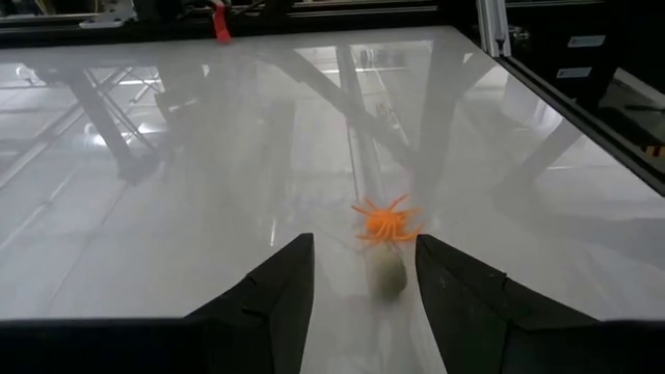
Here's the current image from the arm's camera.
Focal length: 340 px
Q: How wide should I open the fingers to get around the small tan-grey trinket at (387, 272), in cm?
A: 1.6 cm
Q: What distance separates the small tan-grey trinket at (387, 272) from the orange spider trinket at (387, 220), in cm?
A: 3.0 cm
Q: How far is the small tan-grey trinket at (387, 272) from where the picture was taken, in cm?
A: 14.0 cm
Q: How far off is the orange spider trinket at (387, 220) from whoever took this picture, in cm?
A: 16.2 cm
